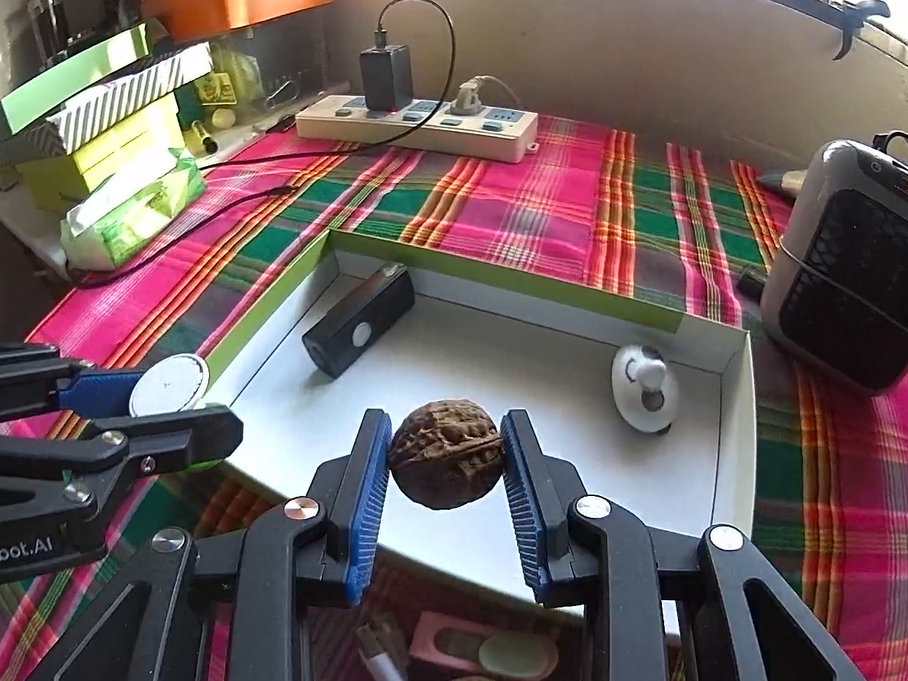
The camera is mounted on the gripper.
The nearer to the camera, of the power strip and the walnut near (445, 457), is the walnut.
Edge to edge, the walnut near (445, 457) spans 2.8 cm.
